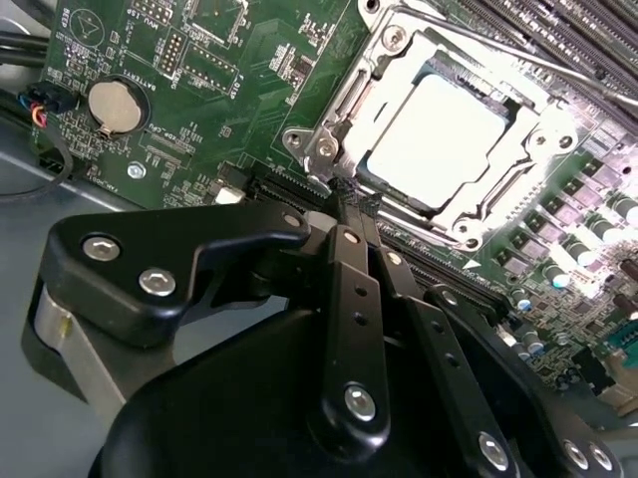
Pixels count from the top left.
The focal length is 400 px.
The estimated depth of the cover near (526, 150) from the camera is 154 mm.
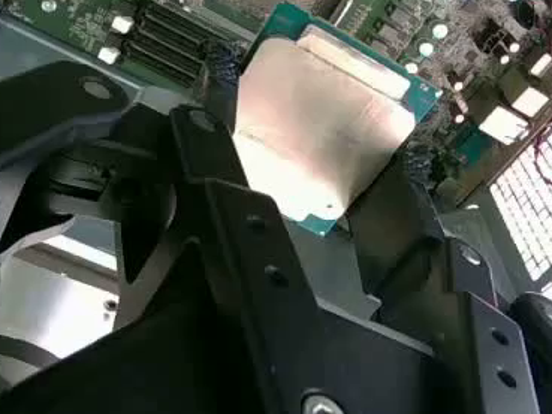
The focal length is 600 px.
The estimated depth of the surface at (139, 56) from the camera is 329 mm.
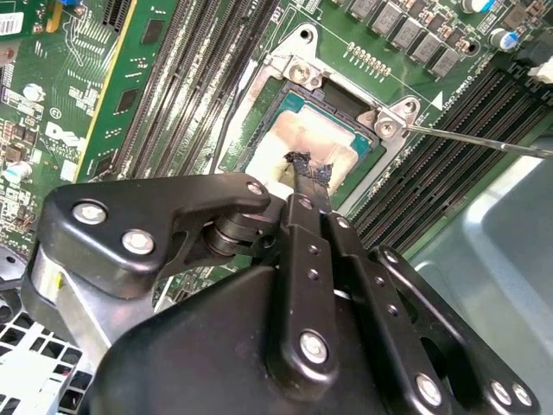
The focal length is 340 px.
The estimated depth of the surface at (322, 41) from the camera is 140 mm.
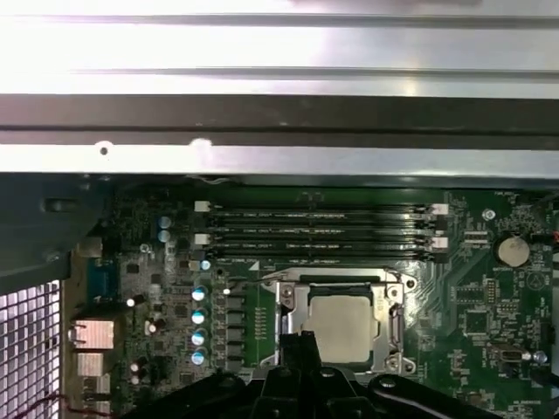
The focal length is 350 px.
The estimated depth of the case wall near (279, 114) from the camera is 80 mm.
